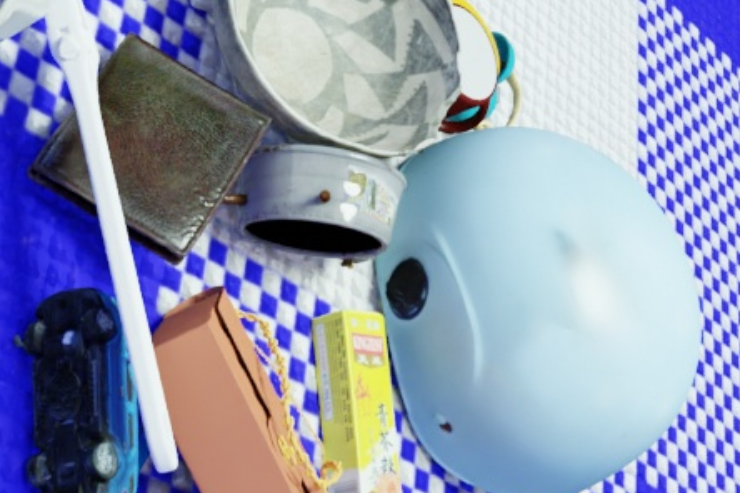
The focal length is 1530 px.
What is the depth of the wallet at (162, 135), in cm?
85.5
